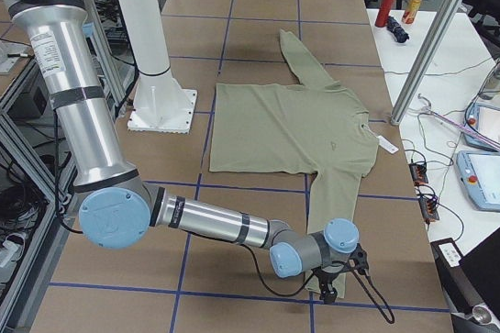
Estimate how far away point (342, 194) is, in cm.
122.6
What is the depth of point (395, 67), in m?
1.852
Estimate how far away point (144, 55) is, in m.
1.203
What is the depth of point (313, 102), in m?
1.518
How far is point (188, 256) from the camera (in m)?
1.088
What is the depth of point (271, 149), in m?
1.348
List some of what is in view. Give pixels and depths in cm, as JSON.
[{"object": "orange drink bottle", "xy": [413, 6], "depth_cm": 204.8}, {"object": "red cylindrical bottle", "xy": [387, 3], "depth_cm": 196.4}, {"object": "black monitor", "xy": [494, 283], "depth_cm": 90.3}, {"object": "metal reaching stick", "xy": [442, 120], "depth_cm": 160.5}, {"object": "folded dark blue umbrella", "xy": [393, 25], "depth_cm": 204.0}]
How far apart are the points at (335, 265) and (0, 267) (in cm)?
185.3
